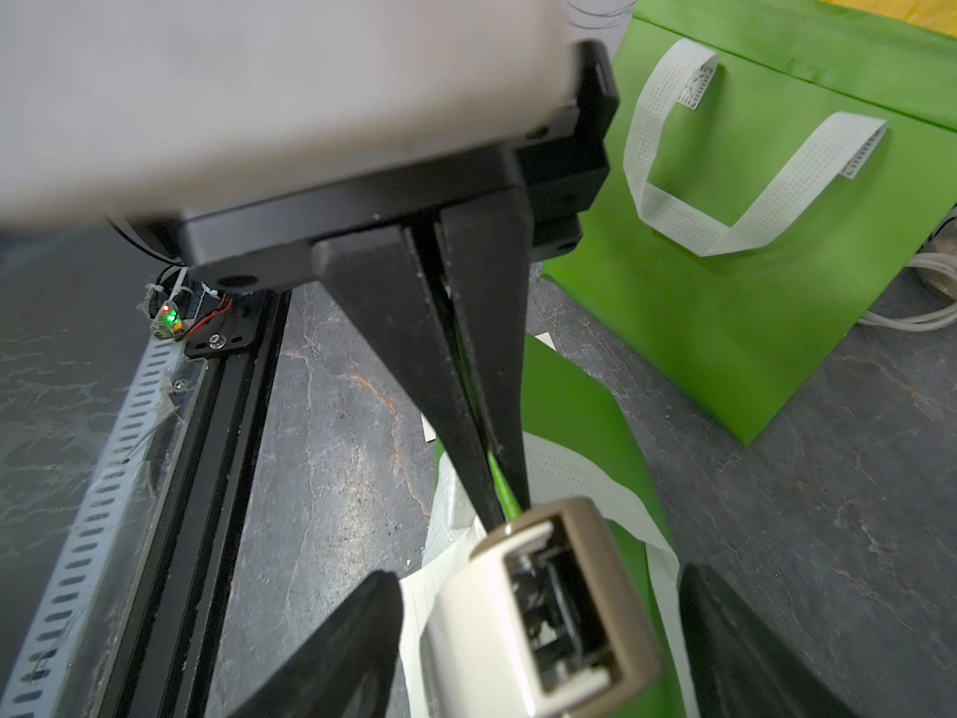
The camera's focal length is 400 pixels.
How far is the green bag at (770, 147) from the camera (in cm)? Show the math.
Actual size ~ 23.4 cm
Edge pixels: (628, 30), (907, 260)
Apparent size = sqrt((907 - 628)**2 + (260 - 30)**2) = 362 px
Distance = focal length * actual size / apparent size = 400 * 23.4 / 362 = 25.9 cm
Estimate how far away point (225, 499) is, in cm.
33.4
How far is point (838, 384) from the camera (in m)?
0.37
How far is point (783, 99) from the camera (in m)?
0.25
